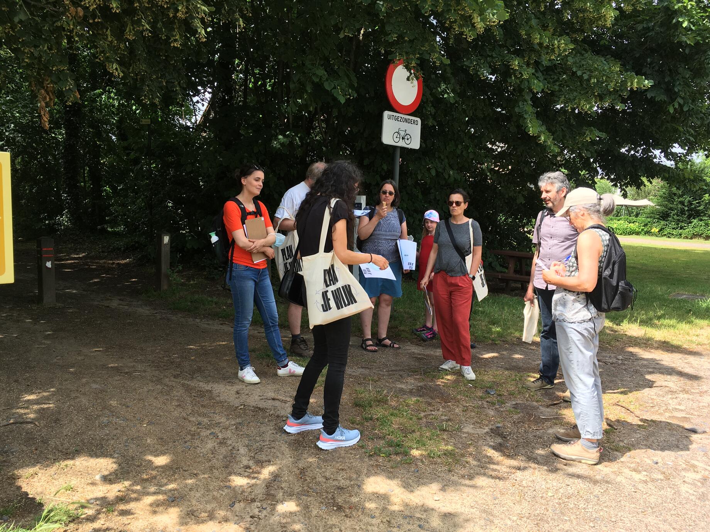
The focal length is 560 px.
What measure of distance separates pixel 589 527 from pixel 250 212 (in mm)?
3308

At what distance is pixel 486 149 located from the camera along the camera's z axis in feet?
33.9

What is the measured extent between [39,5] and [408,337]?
502 cm

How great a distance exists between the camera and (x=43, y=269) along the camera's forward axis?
7.90 metres

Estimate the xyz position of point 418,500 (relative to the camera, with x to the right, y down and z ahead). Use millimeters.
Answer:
(351, 1310, 3127)

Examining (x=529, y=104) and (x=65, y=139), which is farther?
(x=65, y=139)

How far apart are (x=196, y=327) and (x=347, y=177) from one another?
13.5 feet

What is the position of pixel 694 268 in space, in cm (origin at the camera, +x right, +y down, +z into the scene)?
(1066, 9, 1761)

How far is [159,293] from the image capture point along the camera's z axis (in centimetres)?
895

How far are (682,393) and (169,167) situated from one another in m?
10.2

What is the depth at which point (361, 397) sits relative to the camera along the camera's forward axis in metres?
4.67

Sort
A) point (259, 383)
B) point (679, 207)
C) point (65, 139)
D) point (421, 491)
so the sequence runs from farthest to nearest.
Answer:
point (679, 207), point (65, 139), point (259, 383), point (421, 491)

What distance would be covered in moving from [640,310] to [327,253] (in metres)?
7.05

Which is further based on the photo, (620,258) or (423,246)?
(423,246)

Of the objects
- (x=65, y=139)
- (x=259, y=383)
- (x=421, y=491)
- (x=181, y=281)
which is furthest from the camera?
(x=65, y=139)

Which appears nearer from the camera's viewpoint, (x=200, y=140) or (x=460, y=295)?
(x=460, y=295)

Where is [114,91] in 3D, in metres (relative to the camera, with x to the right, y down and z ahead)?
(-6.06, -4.38, 14.11)

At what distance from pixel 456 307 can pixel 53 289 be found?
5.94 metres

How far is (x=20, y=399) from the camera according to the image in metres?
4.27

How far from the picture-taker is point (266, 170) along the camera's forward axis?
959cm

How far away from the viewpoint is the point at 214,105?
10.2m

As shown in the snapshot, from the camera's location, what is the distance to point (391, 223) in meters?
6.04

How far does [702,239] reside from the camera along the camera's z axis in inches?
1480
